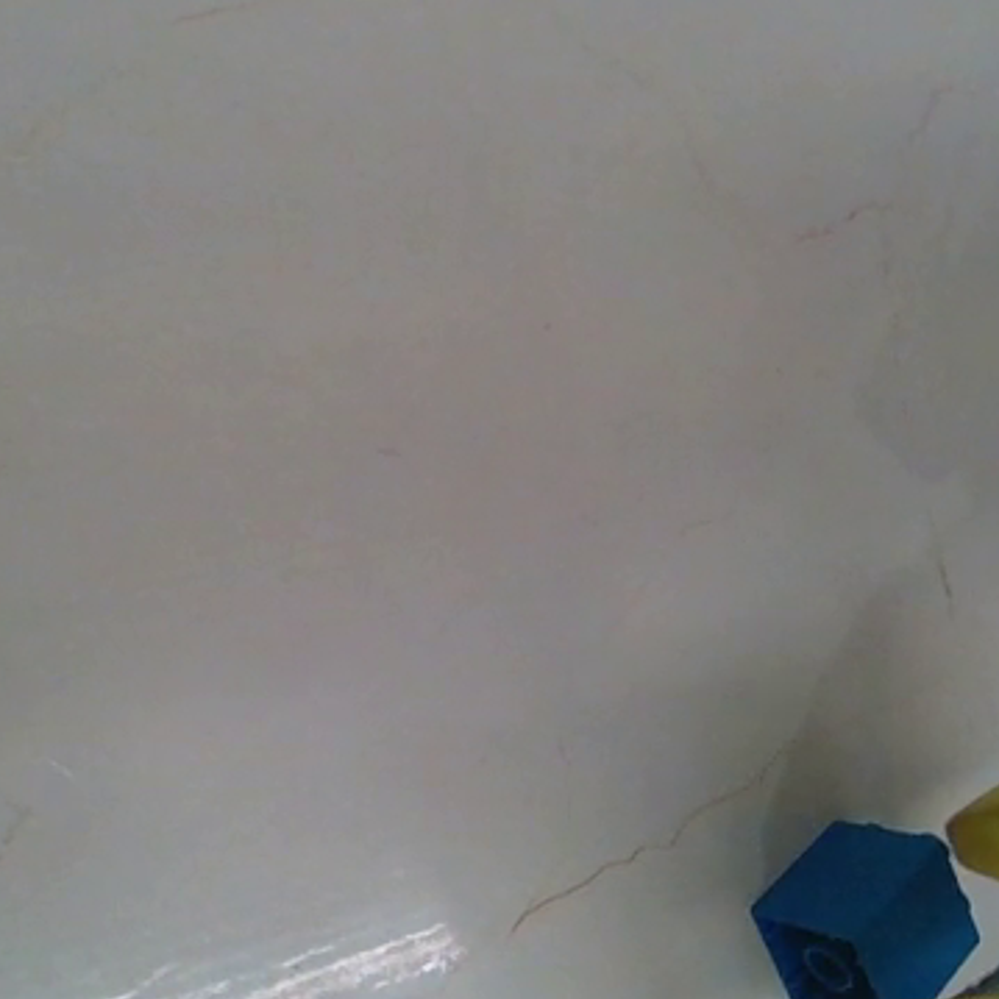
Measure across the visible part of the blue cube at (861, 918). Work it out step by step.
True span ~ 4.7 cm
Edge pixels: (769, 952), (955, 884)
Span in the image = sqrt((955 - 769)**2 + (952 - 884)**2) = 198 px
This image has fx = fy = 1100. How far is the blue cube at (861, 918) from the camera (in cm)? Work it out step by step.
Distance = focal length * true span / span in the image = 1100 * 4.7 / 198 = 26.1 cm
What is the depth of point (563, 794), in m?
0.24
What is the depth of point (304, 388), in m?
0.21
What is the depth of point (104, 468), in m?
0.19
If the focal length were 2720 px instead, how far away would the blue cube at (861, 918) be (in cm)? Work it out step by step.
Distance = focal length * true span / span in the image = 2720 * 4.7 / 198 = 64.6 cm
